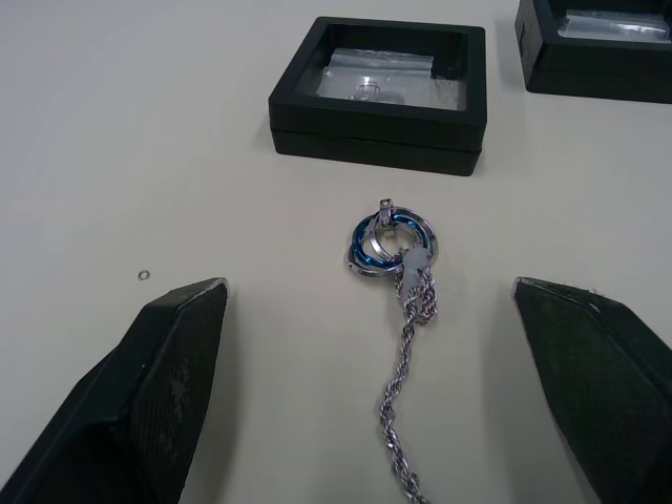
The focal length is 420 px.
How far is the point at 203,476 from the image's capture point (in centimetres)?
8.1

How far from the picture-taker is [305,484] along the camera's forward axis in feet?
0.262

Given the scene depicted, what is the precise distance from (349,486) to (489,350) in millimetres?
43

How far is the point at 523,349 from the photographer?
9.6 cm

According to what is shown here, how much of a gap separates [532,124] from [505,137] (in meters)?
0.014

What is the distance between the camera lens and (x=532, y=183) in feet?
0.429

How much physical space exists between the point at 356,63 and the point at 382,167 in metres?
0.055

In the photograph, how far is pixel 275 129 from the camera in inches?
5.36

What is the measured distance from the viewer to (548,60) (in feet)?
0.504

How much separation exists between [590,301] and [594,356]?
0.010 meters

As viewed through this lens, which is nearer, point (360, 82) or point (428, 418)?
point (428, 418)

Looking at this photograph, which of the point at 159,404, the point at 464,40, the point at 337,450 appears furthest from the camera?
the point at 464,40

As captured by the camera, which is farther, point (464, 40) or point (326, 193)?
point (464, 40)

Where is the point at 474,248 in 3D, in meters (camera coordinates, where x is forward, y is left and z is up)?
(0.114, -0.038, 0.001)

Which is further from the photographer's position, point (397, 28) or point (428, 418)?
point (397, 28)

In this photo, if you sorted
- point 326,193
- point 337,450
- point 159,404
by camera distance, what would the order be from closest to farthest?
point 159,404 < point 337,450 < point 326,193

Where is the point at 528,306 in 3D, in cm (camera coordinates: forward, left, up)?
(9.5, -4.5, -1.3)

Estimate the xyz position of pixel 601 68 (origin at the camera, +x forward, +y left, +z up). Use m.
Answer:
(0.152, -0.099, 0.067)

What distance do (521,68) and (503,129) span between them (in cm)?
4.5

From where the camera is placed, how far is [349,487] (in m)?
0.079

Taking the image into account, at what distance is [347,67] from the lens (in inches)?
6.54

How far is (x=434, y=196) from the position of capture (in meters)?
0.128
